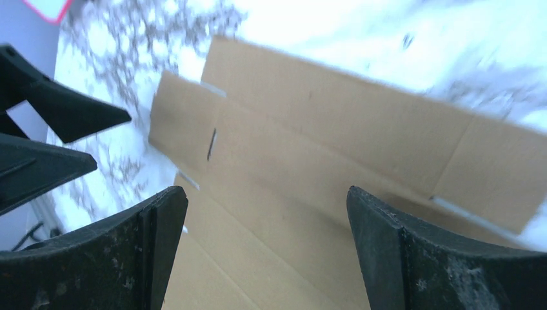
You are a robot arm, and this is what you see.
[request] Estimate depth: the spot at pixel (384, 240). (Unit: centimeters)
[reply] 9.7 cm from the camera.
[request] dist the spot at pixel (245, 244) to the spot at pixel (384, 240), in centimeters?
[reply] Best guess: 15.8 cm.
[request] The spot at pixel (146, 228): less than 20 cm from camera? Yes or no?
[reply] Yes
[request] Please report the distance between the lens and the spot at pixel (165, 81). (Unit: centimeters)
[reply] About 31.0 cm.
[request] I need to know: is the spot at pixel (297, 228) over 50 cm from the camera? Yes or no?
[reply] No
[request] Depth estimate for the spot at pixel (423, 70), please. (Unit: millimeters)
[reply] Around 153 mm.
